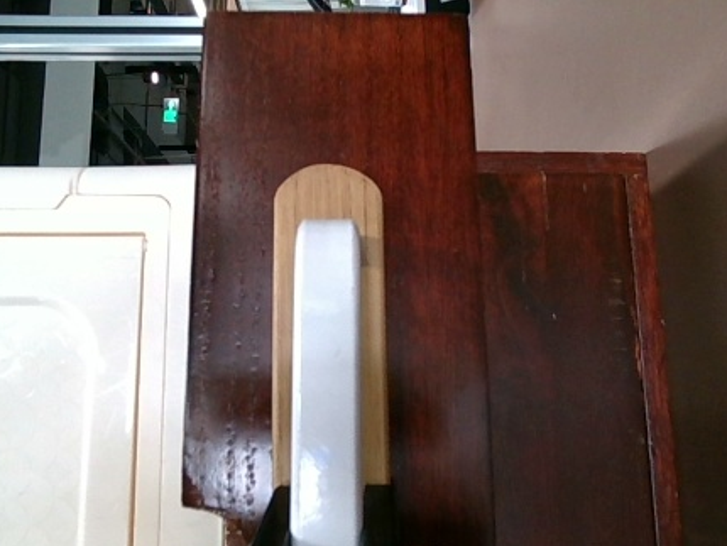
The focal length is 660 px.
Measured from the camera, the point at (587, 54) is 402 millimeters away.
In camera coordinates, the white bar handle seen at (328, 354) has a depth of 145 millimeters.
In camera coordinates, the point at (267, 222) has a depth of 184 millimeters.
The point at (506, 338) appears at a camera distance of 307 millimeters.
In camera coordinates, the point at (479, 504) has a depth of 168 millimeters.
